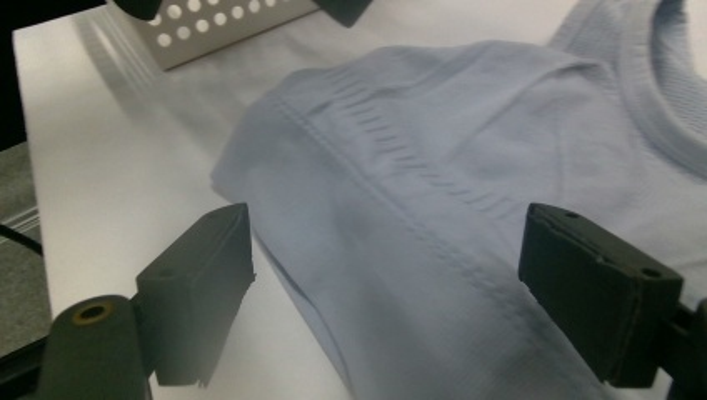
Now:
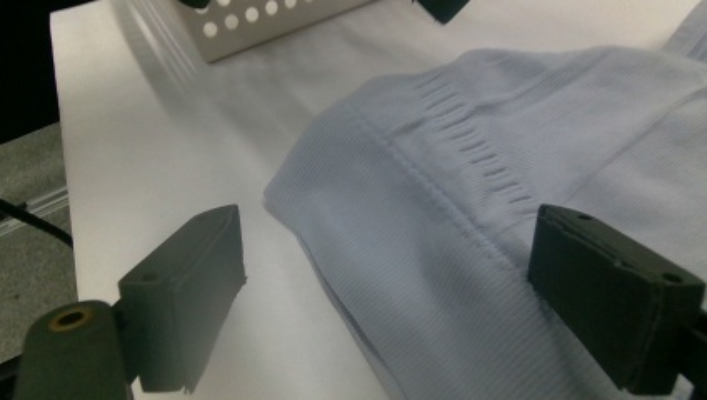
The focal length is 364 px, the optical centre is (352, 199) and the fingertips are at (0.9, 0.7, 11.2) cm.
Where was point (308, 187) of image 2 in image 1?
[246, 168]
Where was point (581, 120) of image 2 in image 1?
[466, 100]
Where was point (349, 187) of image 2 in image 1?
[278, 164]
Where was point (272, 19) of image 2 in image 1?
[222, 29]
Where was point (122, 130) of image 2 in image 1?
[86, 133]
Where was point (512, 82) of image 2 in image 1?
[415, 72]
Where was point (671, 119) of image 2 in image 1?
[528, 95]
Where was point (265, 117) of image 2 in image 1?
[214, 115]
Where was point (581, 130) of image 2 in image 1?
[465, 108]
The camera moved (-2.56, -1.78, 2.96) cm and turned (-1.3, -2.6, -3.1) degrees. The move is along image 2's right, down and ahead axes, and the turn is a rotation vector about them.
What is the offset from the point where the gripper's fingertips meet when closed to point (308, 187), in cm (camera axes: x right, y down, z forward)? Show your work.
Match in image 1: (246, 168)
Lens distortion: small
Without the rotation = (246, 168) rotated by (1.3, 2.6, 3.1) degrees = (265, 155)
Parallax in x = 265 − 308 = -43 px
Pixels from centre = 265 − 352 = -87 px
Depth = (focal length × move right − pixels from centre × move ahead) ÷ parallax = (364 × (-2.56) − (-87) × 2.96) ÷ (-43) = (-931.84 − (-257.52)) ÷ (-43) = -674.32 ÷ (-43) = 15.7 cm
Right of the camera = (x − centre x) × depth ÷ focal length = (308 − 352) × 15.7 ÷ 364 = -1.9 cm
Down from the camera = (y − centre y) × depth ÷ focal length = (187 − 199) × 15.7 ÷ 364 = -0.5 cm
From the fingertips = (right, down, depth) − fingertips = (-1.9, -0.5, 15.7) − (0.9, 0.7, 11.2) = (-2.8, -1.2, 4.5) cm
Would the fingertips close on that exact spot? no
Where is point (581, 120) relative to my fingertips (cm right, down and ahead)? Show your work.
Match in image 1: (466, 100)
Lens distortion: small
Without the rotation = (466, 100) rotated by (1.3, 2.6, 3.1) degrees = (491, 96)
Parallax in x = 491 − 581 = -90 px
Pixels from centre = 491 − 352 = 139 px
Depth = (focal length × move right − pixels from centre × move ahead) ÷ parallax = (364 × (-2.56) − 139 × 2.96) ÷ (-90) = (-931.84 − 411.44) ÷ (-90) = -1343.28 ÷ (-90) = 14.9 cm
Right of the camera = (x − centre x) × depth ÷ focal length = (581 − 352) × 14.9 ÷ 364 = 9.4 cm
Down from the camera = (y − centre y) × depth ÷ focal length = (120 − 199) × 14.9 ÷ 364 = -3.2 cm
From the fingertips = (right, down, depth) − fingertips = (9.4, -3.2, 14.9) − (0.9, 0.7, 11.2) = (8.5, -3.9, 3.7) cm
Would the fingertips close on that exact spot? no
